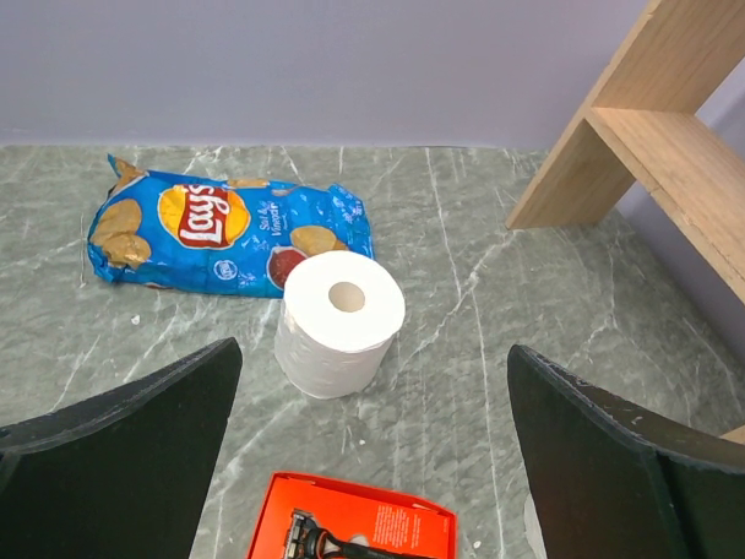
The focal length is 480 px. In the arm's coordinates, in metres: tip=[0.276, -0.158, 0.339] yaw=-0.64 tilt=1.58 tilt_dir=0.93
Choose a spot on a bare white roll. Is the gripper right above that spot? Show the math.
Bare white roll: pixel (344, 305)
Going straight down, the gripper lands at: (270, 557)
Error right in the picture ≈ 0.028 m
Error up in the picture ≈ 0.203 m
Picture right, in the arm's axes = (cos(yaw), sin(yaw)) = (cos(-0.64), sin(-0.64)) = (0.802, -0.597)
Picture up, in the arm's axes = (-sin(yaw), cos(yaw)) = (0.597, 0.802)
Move = error right · picture right + error up · picture up = 0.028 · (0.802, -0.597) + 0.203 · (0.597, 0.802) = (0.144, 0.146) m
Goal = tip + move = (0.276, -0.158) + (0.144, 0.146) = (0.420, -0.012) m
Distance to move = √(0.144² + 0.146²) = 0.205 m
Lined up (within 0.02 m)? 0.205 ≥ 0.02, so no
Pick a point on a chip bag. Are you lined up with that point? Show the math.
Chip bag: pixel (191, 233)
Going straight down, the gripper lands at: (270, 557)
Error right in the picture ≈ -0.137 m
Error up in the picture ≈ 0.297 m
Picture right, in the arm's axes = (cos(yaw), sin(yaw)) = (cos(-0.64), sin(-0.64)) = (0.802, -0.597)
Picture up, in the arm's axes = (-sin(yaw), cos(yaw)) = (0.597, 0.802)
Move = error right · picture right + error up · picture up = -0.137 · (0.802, -0.597) + 0.297 · (0.597, 0.802) = (0.067, 0.320) m
Goal = tip + move = (0.276, -0.158) + (0.067, 0.320) = (0.343, 0.162) m
Distance to move = √(0.067² + 0.320²) = 0.327 m
Lined up (within 0.02 m)? 0.327 ≥ 0.02, so no
